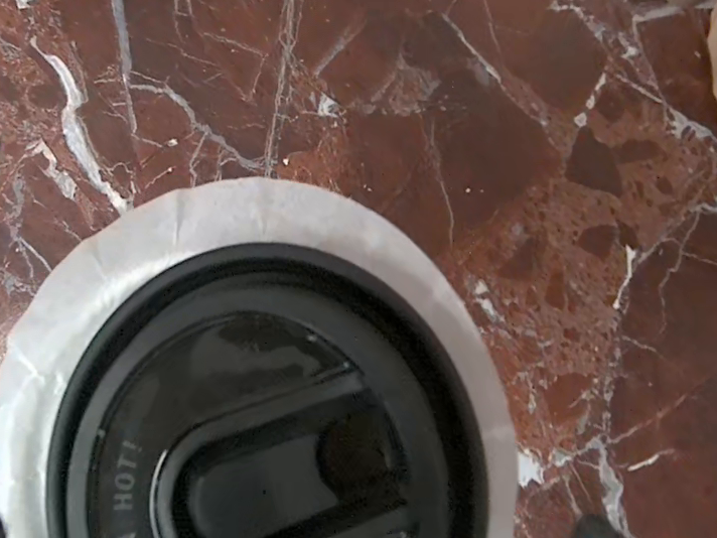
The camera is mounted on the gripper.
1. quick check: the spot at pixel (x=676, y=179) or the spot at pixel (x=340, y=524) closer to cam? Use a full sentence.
The spot at pixel (x=676, y=179) and the spot at pixel (x=340, y=524) differ in depth, and the closer of them is the spot at pixel (x=340, y=524).
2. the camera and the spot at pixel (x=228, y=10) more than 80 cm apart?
No
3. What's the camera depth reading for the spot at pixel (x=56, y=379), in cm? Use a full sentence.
The estimated depth of the spot at pixel (x=56, y=379) from the camera is 15.1 cm.
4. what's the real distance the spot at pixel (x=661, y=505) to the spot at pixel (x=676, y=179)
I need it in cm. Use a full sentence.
Measured in 3D, the distance from the spot at pixel (x=661, y=505) to the spot at pixel (x=676, y=179) is 13.1 cm.
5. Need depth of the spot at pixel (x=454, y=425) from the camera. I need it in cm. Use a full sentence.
From the lens, the spot at pixel (x=454, y=425) is about 14.1 cm away.
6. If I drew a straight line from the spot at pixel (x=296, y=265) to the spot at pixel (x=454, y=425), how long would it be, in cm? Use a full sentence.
The direct distance between the spot at pixel (x=296, y=265) and the spot at pixel (x=454, y=425) works out to 4.2 cm.
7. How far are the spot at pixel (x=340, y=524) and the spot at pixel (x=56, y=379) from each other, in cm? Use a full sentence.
From the spot at pixel (x=340, y=524) to the spot at pixel (x=56, y=379) it is 6.9 cm.
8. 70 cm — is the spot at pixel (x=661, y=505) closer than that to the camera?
Yes
